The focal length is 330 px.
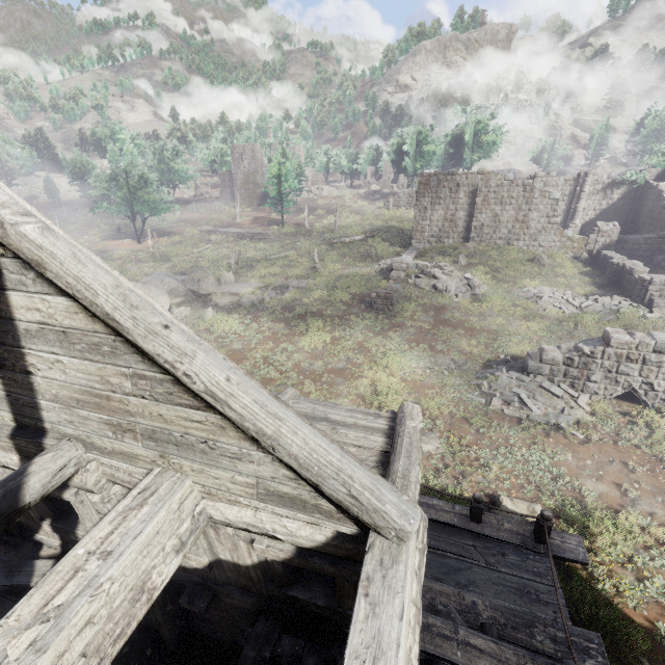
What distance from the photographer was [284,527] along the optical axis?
3707mm

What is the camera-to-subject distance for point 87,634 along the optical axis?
2.71 meters

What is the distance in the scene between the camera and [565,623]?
4594 mm

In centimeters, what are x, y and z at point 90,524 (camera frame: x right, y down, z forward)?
(-379, 301, 522)

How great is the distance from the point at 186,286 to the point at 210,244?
827 inches

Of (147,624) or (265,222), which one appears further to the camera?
(265,222)

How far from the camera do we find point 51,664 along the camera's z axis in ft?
8.02

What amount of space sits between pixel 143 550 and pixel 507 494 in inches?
358

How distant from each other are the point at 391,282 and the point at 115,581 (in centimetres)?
2013

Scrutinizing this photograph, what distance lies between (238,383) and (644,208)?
41560 mm

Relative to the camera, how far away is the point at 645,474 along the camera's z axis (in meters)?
9.39

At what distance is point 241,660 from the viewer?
469cm

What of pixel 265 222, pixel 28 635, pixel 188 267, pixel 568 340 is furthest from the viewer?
pixel 265 222

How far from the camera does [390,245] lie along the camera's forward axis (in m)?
34.0

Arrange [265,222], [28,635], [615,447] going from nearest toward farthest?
[28,635], [615,447], [265,222]

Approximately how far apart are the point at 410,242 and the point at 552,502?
2920cm

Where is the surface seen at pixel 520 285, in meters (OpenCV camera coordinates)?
(12.33, -3.11, 21.86)

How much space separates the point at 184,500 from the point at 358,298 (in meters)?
17.2

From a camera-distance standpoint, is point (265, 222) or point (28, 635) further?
point (265, 222)

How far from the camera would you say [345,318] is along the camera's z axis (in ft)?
59.9

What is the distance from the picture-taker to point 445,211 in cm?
2969

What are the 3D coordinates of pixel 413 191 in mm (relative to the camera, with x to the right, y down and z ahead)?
(11935, -20868, 49281)
